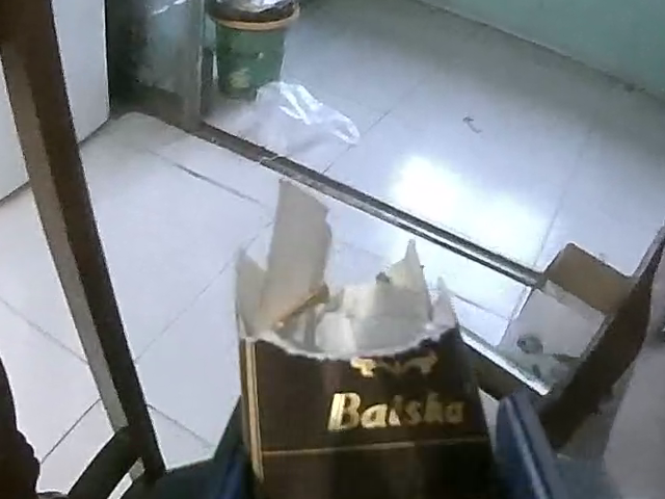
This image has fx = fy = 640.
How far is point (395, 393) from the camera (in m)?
0.105
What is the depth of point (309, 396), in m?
0.103
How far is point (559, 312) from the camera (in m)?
1.203
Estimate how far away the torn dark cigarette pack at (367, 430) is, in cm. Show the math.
Real size ~ 4.0 cm
Endpoints: (247, 445), (483, 416)
Size in pixels = sqrt((483 - 247)**2 + (445 - 416)**2) = 238 px
Depth = focal length * real size / size in pixels = 640 * 4.0 / 238 = 10.8 cm
